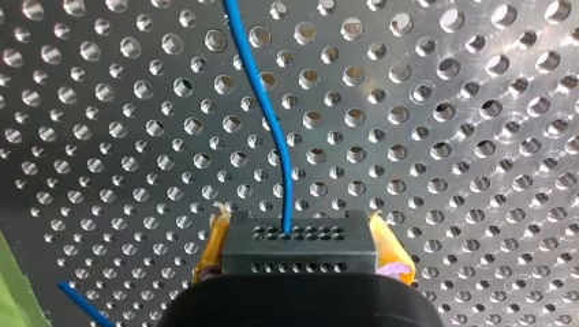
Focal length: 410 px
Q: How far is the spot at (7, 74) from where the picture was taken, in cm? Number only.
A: 20
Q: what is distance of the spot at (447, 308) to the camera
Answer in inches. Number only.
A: 10
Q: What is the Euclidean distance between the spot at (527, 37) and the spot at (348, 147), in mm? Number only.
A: 88
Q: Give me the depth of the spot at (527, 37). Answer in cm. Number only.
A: 17
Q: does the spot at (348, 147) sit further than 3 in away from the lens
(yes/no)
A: Yes.
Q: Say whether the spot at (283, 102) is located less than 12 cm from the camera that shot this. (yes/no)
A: No.
